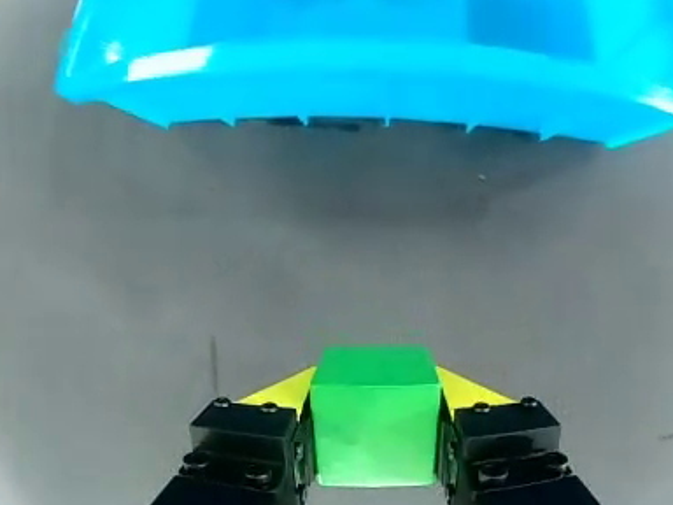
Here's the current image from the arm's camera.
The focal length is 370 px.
1. What's the depth of the spot at pixel (128, 295) in this frame? Tell me briefly.
It's roughly 17.0 cm from the lens.
2. The spot at pixel (545, 263): less than 7 cm from camera? Reply YES or NO.
NO
3. the depth at the spot at pixel (337, 65)? Tell me briefly.
8.2 cm from the camera.
